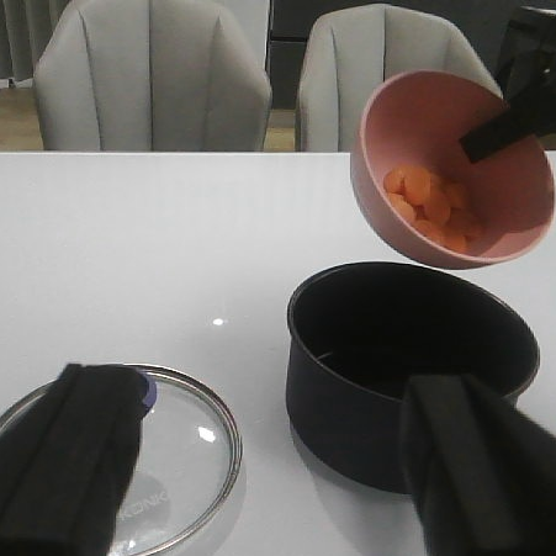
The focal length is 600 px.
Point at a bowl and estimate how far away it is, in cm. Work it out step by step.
Location: (417, 116)
Edges: (356, 145), (553, 203)
Apparent size = √((553 − 356)² + (203 − 145)²) = 205 px
Actual size ≈ 13.0 cm
Depth = focal length × actual size ÷ apparent size = 600 × 13.0 ÷ 205 = 38.0 cm
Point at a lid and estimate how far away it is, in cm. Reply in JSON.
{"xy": [188, 469], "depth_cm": 40.6}
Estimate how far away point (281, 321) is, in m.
0.559
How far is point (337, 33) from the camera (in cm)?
132.6
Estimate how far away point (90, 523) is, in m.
0.081
